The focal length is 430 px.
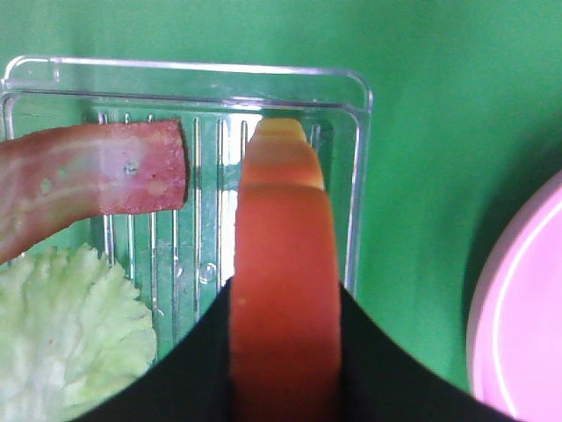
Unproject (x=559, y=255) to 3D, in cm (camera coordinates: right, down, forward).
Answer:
(12.5, 2.8, 19.4)

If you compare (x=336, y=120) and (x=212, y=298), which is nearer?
(x=336, y=120)

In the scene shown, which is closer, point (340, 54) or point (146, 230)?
point (340, 54)

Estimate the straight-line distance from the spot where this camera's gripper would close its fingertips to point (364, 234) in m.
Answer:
0.098

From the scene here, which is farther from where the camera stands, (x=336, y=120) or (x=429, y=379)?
(x=336, y=120)

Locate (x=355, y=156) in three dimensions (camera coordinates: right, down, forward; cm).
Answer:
(3.5, -1.6, 20.0)

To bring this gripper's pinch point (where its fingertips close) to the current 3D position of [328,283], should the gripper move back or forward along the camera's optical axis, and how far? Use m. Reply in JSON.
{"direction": "back", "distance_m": 0.050}

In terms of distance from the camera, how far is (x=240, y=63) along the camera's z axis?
0.195 meters

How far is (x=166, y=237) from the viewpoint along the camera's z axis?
8.43 inches

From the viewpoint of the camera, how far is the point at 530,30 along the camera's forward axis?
7.30 inches

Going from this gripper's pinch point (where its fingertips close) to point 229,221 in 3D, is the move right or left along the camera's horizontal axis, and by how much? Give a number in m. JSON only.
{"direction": "left", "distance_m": 0.024}

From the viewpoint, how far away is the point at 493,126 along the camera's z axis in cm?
19.4

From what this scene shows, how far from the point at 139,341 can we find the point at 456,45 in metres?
0.206

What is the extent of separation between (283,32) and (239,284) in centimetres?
14.9

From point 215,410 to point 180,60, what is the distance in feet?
0.543

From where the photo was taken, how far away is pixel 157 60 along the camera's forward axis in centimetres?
19.7

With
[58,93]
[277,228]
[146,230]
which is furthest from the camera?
[146,230]

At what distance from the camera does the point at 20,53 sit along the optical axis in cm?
19.8

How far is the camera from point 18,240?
164 mm

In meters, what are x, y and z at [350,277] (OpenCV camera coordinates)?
(0.035, 0.042, 0.212)

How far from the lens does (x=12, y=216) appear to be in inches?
6.38

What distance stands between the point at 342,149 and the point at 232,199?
0.057 metres

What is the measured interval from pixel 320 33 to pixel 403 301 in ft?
0.436

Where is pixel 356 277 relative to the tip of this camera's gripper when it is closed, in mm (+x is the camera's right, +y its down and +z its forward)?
(38, 10, 91)

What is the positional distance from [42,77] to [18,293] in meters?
0.081

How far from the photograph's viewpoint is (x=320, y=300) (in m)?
0.070

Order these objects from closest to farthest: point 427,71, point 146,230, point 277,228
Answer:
point 277,228 → point 427,71 → point 146,230
